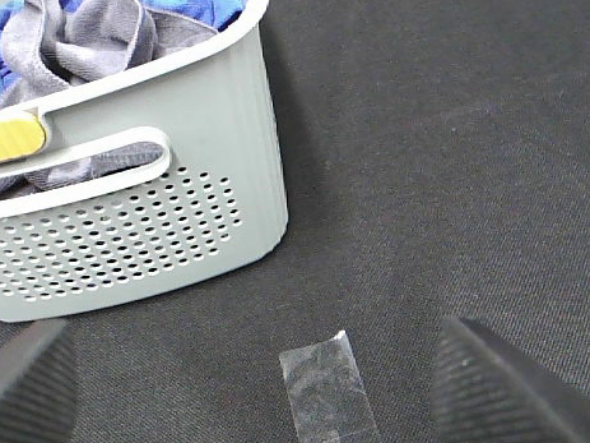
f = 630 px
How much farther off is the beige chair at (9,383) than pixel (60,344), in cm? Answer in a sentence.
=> I don't see any beige chair in this image.
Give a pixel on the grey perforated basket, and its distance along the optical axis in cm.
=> (167,227), 37.1 cm
